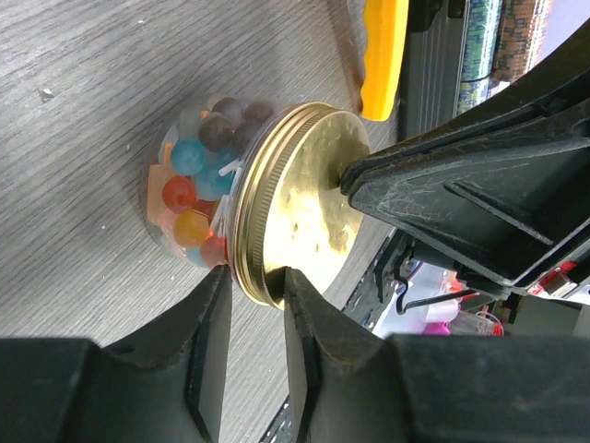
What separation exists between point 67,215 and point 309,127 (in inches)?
3.56

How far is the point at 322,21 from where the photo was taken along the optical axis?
241 mm

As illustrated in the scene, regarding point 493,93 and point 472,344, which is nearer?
point 472,344

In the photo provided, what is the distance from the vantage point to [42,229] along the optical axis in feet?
0.42

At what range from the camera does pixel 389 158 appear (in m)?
0.15

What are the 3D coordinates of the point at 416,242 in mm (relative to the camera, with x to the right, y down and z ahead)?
(147, 25, 500)

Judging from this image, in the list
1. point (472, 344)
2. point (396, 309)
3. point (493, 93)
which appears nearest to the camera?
point (472, 344)

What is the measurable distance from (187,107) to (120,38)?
38 mm

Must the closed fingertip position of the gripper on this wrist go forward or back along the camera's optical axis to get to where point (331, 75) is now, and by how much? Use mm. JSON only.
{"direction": "forward", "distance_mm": 119}

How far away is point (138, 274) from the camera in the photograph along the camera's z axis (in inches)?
6.69

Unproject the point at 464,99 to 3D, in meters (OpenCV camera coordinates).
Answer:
(0.148, -0.108, 0.364)

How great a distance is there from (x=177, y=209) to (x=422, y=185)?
9.0 centimetres

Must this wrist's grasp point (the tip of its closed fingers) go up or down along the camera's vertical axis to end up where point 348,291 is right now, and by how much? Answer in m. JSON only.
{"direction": "down", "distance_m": 0.052}

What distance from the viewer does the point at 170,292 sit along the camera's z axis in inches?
7.46

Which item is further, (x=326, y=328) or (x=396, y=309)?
(x=396, y=309)

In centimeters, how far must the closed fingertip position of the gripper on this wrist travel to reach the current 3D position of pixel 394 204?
5.7

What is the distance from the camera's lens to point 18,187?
0.12m

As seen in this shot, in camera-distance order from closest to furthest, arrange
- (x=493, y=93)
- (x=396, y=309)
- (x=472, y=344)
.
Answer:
(x=472, y=344) < (x=493, y=93) < (x=396, y=309)

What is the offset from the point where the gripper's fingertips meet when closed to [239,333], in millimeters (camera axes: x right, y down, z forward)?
(-20, 53, 104)

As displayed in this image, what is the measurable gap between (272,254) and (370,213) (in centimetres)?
4.3

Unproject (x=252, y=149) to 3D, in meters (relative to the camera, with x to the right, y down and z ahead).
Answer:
(-0.014, -0.023, 0.130)

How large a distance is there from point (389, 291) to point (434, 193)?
14.84 inches

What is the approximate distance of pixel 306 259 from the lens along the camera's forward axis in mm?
153

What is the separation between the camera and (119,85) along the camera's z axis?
0.14 meters

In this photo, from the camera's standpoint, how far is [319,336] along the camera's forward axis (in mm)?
81

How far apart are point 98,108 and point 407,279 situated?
1.645 ft

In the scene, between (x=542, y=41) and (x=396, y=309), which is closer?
(x=542, y=41)
